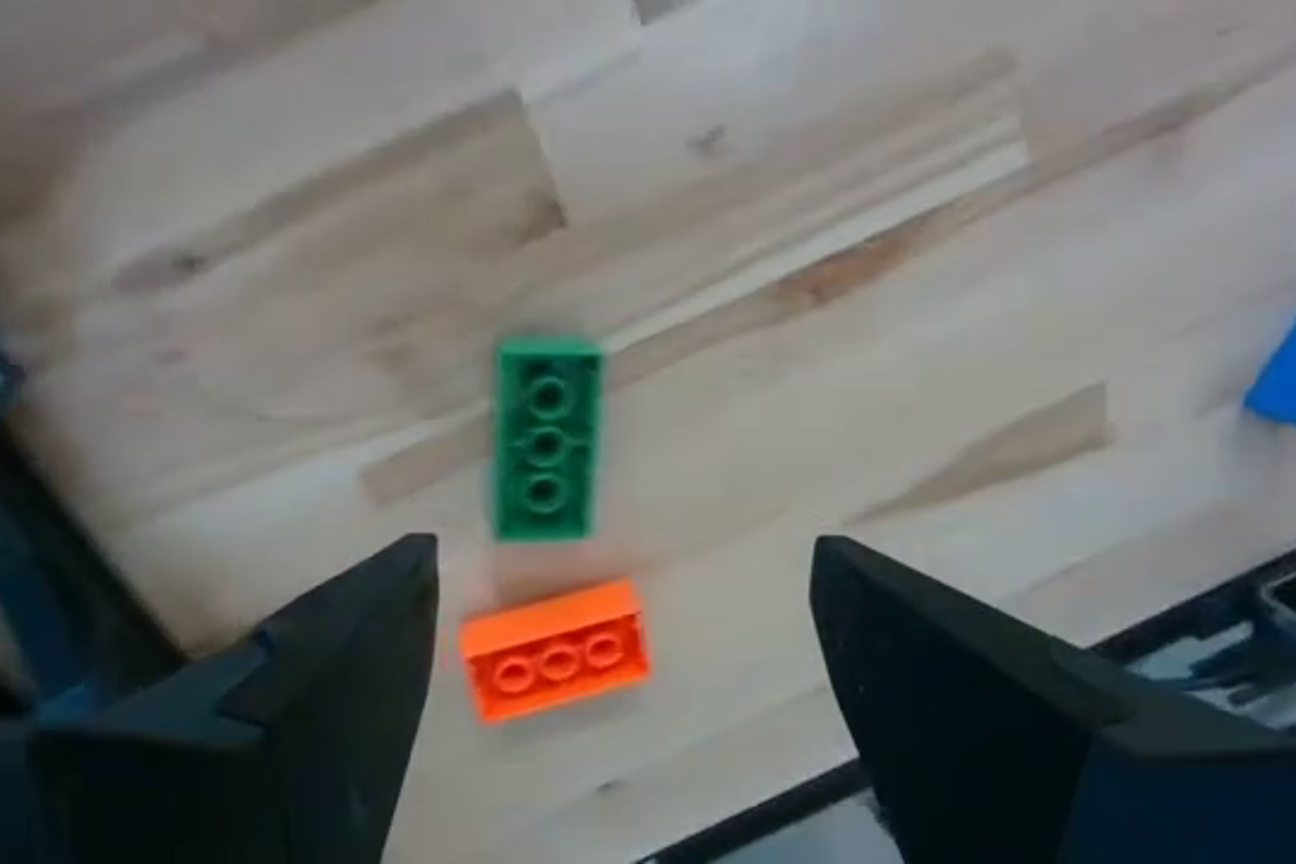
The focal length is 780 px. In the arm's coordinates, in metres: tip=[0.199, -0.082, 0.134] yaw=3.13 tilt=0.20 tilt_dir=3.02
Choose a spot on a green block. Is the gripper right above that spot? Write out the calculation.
Green block: at (546, 363)
Going straight down, the gripper lands at: (514, 340)
Error right in the image ≈ 0.009 m
Error up in the image ≈ -0.007 m
Image right, in the arm's axes = (cos(yaw), sin(yaw)) = (cos(3.13), sin(3.13)) = (-1.000, 0.012)
Image up, in the arm's axes = (-sin(yaw), cos(yaw)) = (-0.012, -1.000)
Move = error right × image right + error up × image up = 0.009 × (-1.000, 0.012) + (-0.007) × (-0.012, -1.000) = (-0.009, 0.007) m
New position = tip + move = (0.199, -0.082) + (-0.009, 0.007) = (0.190, -0.075) m
Distance to move = √((-0.009)² + 0.007²) = 0.011 m
Lined up (within 0.02 m)? 0.011 < 0.02, so yes
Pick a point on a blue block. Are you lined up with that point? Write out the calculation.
Blue block: at (1292, 392)
Going straight down, the gripper lands at: (514, 340)
Error right in the image ≈ 0.303 m
Error up in the image ≈ -0.035 m
Image right, in the arm's axes = (cos(yaw), sin(yaw)) = (cos(3.13), sin(3.13)) = (-1.000, 0.012)
Image up, in the arm's axes = (-sin(yaw), cos(yaw)) = (-0.012, -1.000)
Move = error right × image right + error up × image up = 0.303 × (-1.000, 0.012) + (-0.035) × (-0.012, -1.000) = (-0.303, 0.039) m
New position = tip + move = (0.199, -0.082) + (-0.303, 0.039) = (-0.104, -0.043) m
Distance to move = √((-0.303)² + 0.039²) = 0.305 m
Lined up (within 0.02 m)? 0.305 ≥ 0.02, so no
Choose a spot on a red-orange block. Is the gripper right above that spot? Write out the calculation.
Red-orange block: at (555, 651)
Going straight down, the gripper lands at: (514, 340)
Error right in the image ≈ 0.012 m
Error up in the image ≈ -0.118 m
Image right, in the arm's axes = (cos(yaw), sin(yaw)) = (cos(3.13), sin(3.13)) = (-1.000, 0.012)
Image up, in the arm's axes = (-sin(yaw), cos(yaw)) = (-0.012, -1.000)
Move = error right × image right + error up × image up = 0.012 × (-1.000, 0.012) + (-0.118) × (-0.012, -1.000) = (-0.011, 0.118) m
New position = tip + move = (0.199, -0.082) + (-0.011, 0.118) = (0.188, 0.036) m
Distance to move = √((-0.011)² + 0.118²) = 0.119 m
Lined up (within 0.02 m)? 0.119 ≥ 0.02, so no
